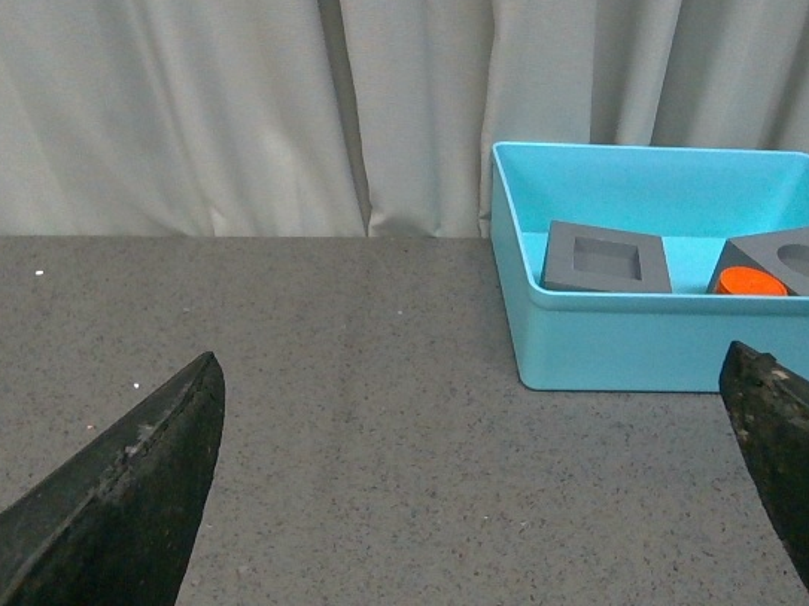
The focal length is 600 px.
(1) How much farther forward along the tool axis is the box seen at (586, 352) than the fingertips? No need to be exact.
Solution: 25 centimetres
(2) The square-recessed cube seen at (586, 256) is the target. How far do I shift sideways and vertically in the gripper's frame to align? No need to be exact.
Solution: right 13 centimetres / down 17 centimetres
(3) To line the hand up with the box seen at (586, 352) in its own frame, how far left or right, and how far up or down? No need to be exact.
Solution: right 12 centimetres / down 20 centimetres
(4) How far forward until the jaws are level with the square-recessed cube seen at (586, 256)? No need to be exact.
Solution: 33 centimetres
